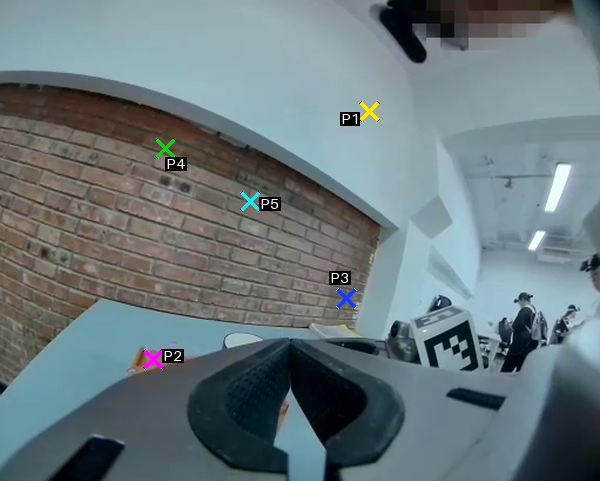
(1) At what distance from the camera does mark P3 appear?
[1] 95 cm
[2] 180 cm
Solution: 1
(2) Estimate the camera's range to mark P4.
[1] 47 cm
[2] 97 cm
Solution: 1
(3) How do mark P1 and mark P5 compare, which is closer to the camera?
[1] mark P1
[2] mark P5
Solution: 2
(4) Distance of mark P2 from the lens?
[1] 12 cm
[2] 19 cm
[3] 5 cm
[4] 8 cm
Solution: 2
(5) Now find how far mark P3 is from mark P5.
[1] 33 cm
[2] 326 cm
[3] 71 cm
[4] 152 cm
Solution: 3
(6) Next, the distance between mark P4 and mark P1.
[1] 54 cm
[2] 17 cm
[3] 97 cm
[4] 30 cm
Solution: 3
